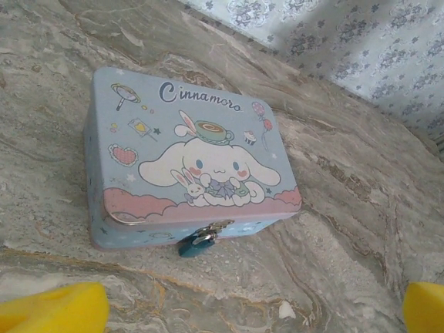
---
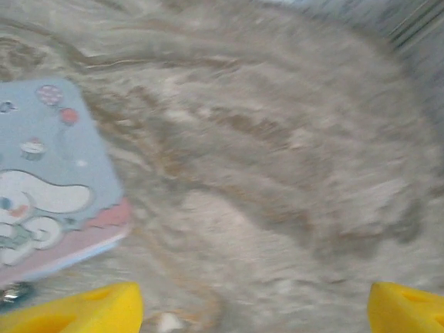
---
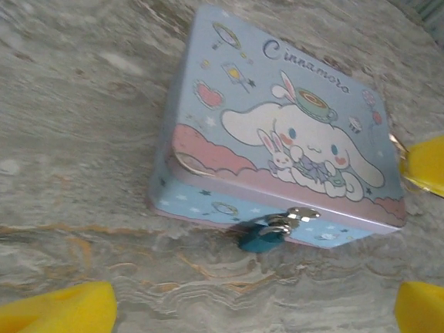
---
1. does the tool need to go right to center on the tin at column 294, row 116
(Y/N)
Y
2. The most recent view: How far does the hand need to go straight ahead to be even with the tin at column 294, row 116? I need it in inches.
About 4.8 in
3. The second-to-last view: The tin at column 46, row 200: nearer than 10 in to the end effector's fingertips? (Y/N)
Y
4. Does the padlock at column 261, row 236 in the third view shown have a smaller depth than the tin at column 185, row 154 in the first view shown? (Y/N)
Y
